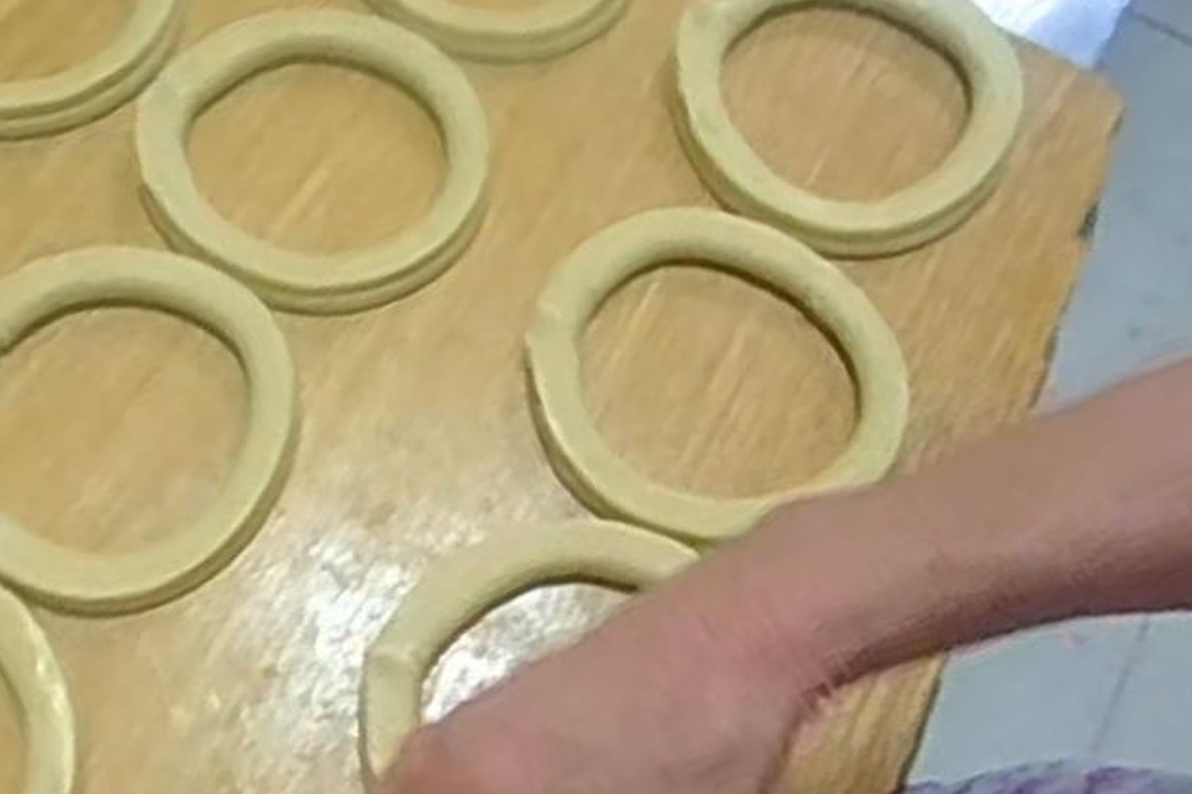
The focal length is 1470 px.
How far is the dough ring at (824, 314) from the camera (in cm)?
57.7
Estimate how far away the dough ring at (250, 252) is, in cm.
61.6
